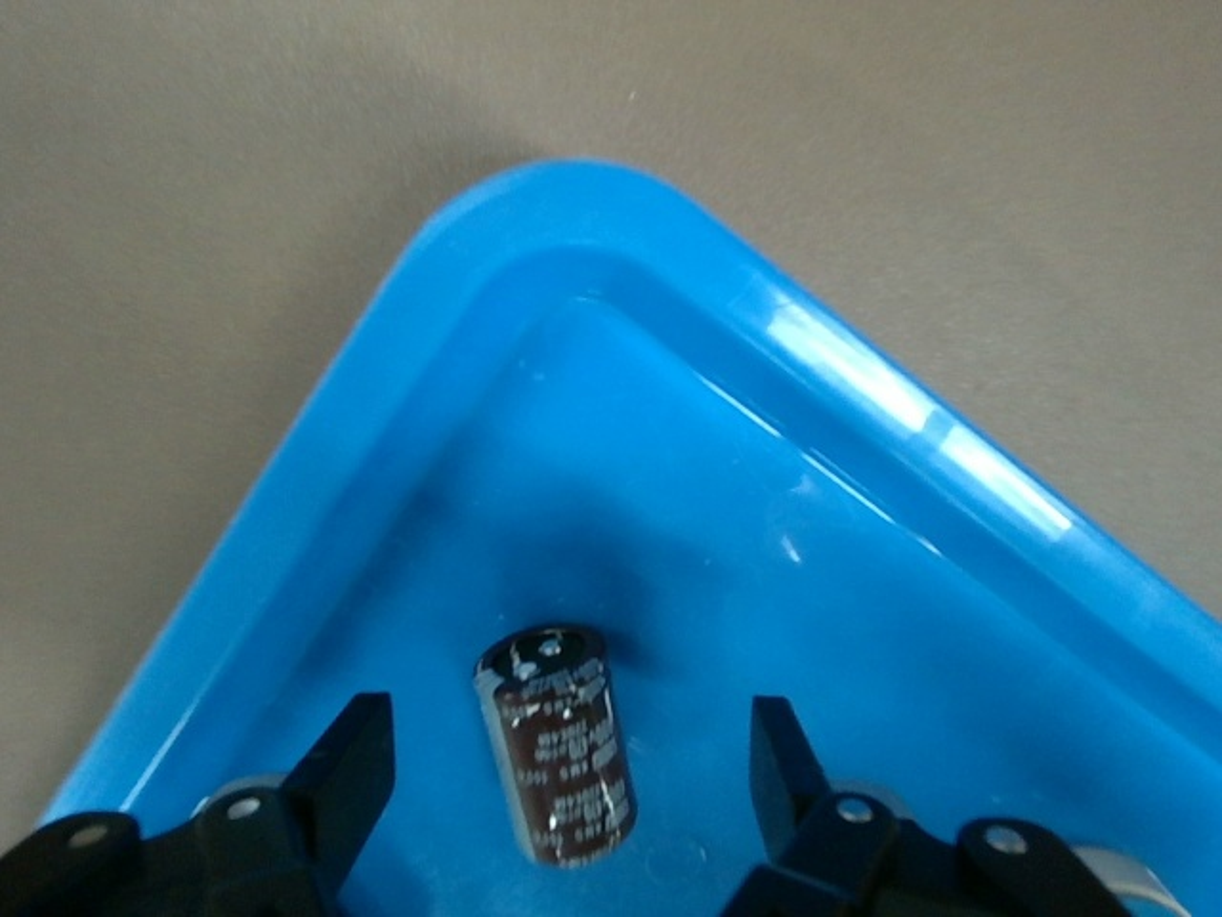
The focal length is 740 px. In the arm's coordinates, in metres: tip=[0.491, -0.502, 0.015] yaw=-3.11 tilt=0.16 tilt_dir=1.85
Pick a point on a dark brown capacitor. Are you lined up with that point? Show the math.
Dark brown capacitor: at (545, 679)
Where the gripper would land: (570, 746)
Gap right in the picture ≈ -0.004 m
Gap up in the picture ≈ 0.018 m
Picture right, in the arm's axes = (cos(yaw), sin(yaw)) = (cos(-3.11), sin(-3.11)) = (-1.000, -0.032)
Picture up, in the arm's axes = (-sin(yaw), cos(yaw)) = (0.032, -1.000)
Move = gap right * picture right + gap up * picture up = -0.004 * (-1.000, -0.032) + 0.018 * (0.032, -1.000) = (0.005, -0.018) m
Target = tip + move = (0.491, -0.502) + (0.005, -0.018) = (0.496, -0.520) m
Distance to move = sqrt(0.005^2 + (-0.018)^2) = 0.019 m
Lined up (within 0.02 m)? 0.019 < 0.02, so yes
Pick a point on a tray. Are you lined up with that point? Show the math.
Tray: at (587, 415)
Where the gripper would land: (570, 746)
Gap right in the picture ≈ 0.006 m
Gap up in the picture ≈ 0.072 m
Picture right, in the arm's axes = (cos(yaw), sin(yaw)) = (cos(-3.11), sin(-3.11)) = (-1.000, -0.032)
Picture up, in the arm's axes = (-sin(yaw), cos(yaw)) = (0.032, -1.000)
Move = gap right * picture right + gap up * picture up = 0.006 * (-1.000, -0.032) + 0.072 * (0.032, -1.000) = (-0.004, -0.072) m
Target = tip + move = (0.491, -0.502) + (-0.004, -0.072) = (0.487, -0.574) m
Distance to move = sqrt((-0.004)^2 + (-0.072)^2) = 0.072 m
Lined up (within 0.02 m)? 0.072 >= 0.02, so no
